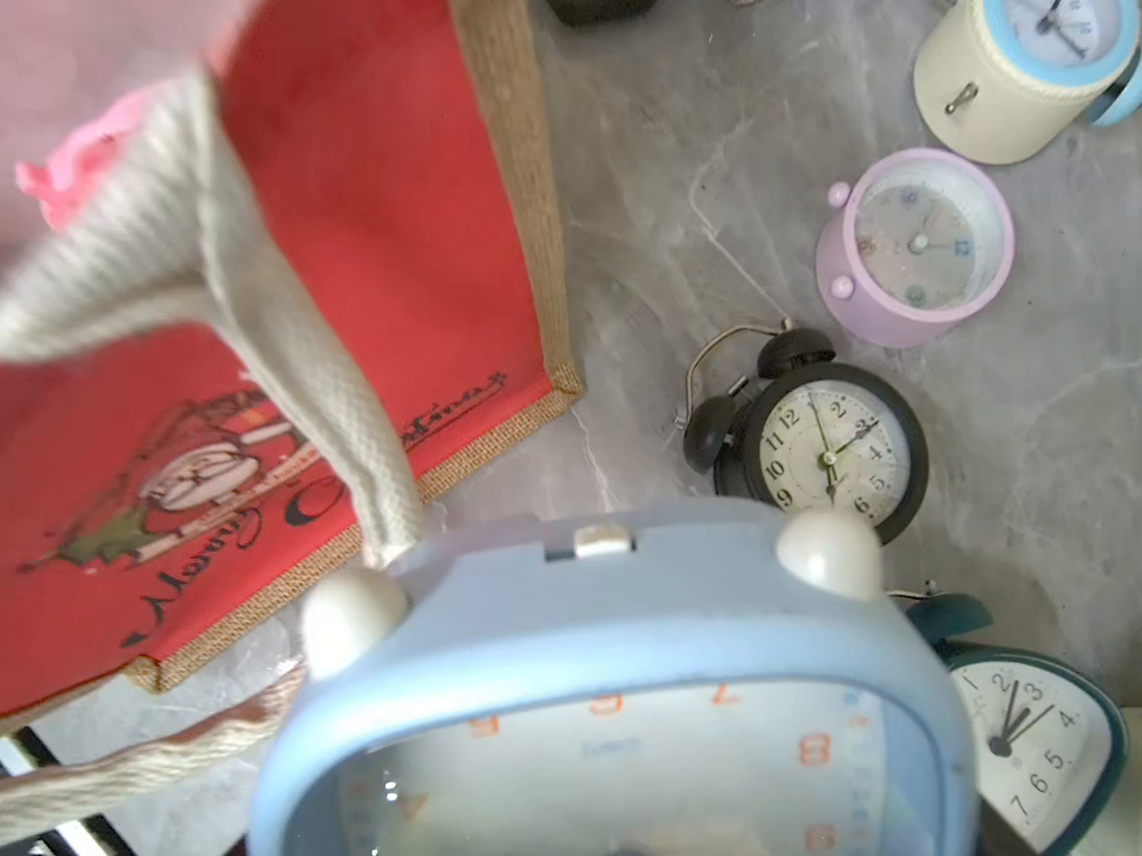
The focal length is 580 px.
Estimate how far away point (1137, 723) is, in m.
0.267
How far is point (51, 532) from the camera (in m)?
0.149
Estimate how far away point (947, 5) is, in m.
0.336
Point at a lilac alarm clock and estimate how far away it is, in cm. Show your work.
Location: (915, 248)
Edges: (870, 168), (953, 323)
Apparent size = √((953 − 870)² + (323 − 168)²) = 176 px
Real size ≈ 8.1 cm
Depth = focal length × real size / apparent size = 580 × 8.1 / 176 = 26.7 cm
